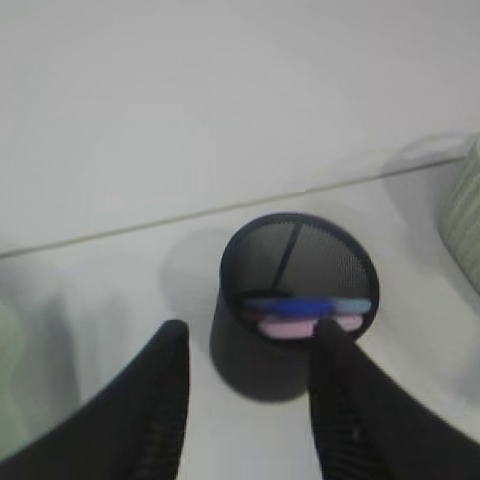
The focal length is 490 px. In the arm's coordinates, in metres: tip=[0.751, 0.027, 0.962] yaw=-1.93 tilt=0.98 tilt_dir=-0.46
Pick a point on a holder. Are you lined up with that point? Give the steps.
Holder: at (300, 290)
Going straight down, the gripper lands at: (192, 477)
Offset right in the picture ≈ 0.058 m
Offset up in the picture ≈ 0.101 m
Picture right, in the arm's axes = (cos(yaw), sin(yaw)) = (cos(-1.93), sin(-1.93)) = (-0.352, -0.936)
Picture up, in the arm's axes = (-sin(yaw), cos(yaw)) = (0.936, -0.352)
Move = offset right × picture right + offset up × picture up = 0.058 × (-0.352, -0.936) + 0.101 × (0.936, -0.352) = (0.074, -0.090) m
Goal = tip + move = (0.751, 0.027) + (0.074, -0.090) = (0.825, -0.063) m
Distance to move = √(0.074² + (-0.090)²) = 0.117 m
Lined up (within 0.02 m)? 0.117 ≥ 0.02, so no
